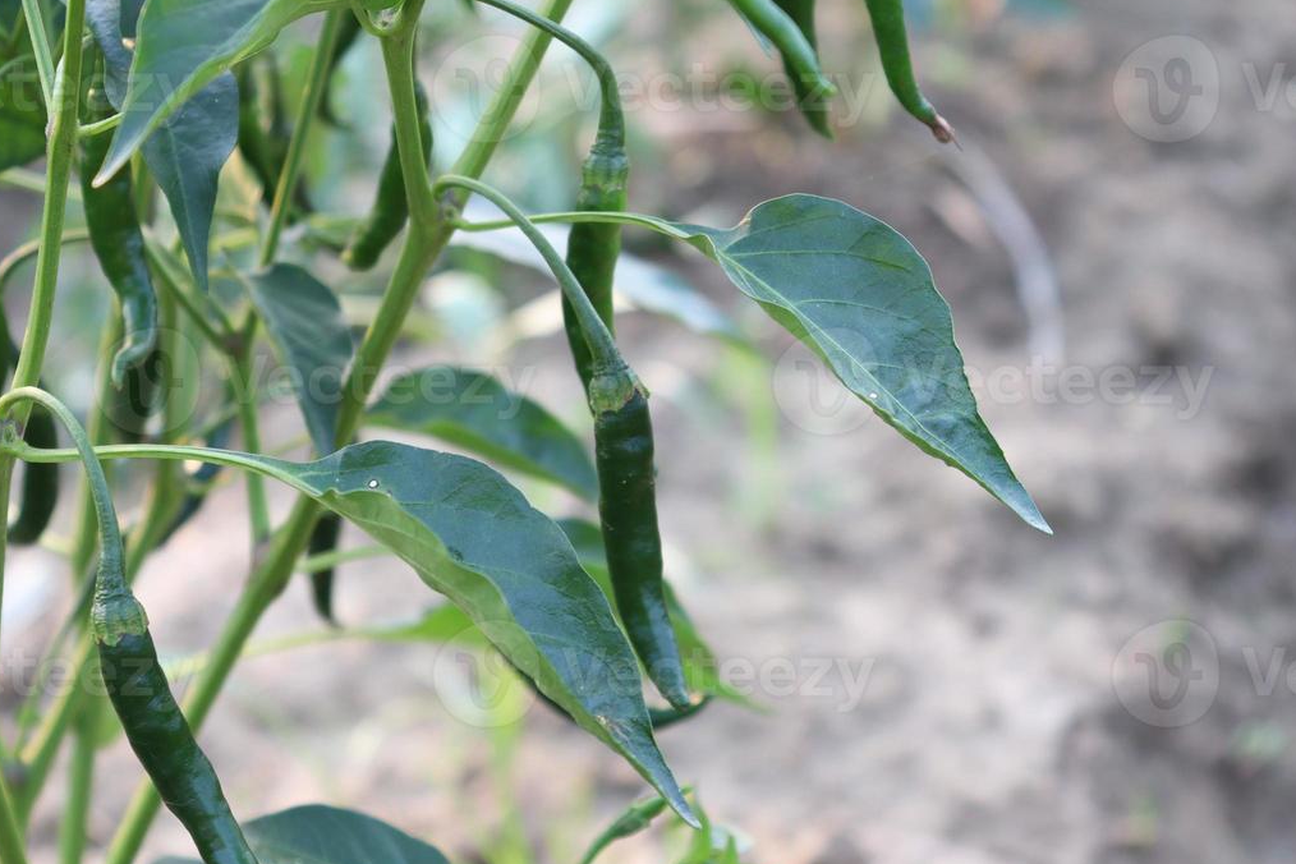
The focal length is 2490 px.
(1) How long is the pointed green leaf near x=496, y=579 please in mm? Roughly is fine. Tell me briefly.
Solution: End to end, the pointed green leaf near x=496, y=579 spans about 103 millimetres.
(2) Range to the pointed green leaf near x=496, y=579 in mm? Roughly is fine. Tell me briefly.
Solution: The camera sees the pointed green leaf near x=496, y=579 at a depth of 413 millimetres.
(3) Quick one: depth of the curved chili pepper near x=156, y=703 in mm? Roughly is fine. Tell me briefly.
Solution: The curved chili pepper near x=156, y=703 is at a depth of 422 millimetres.
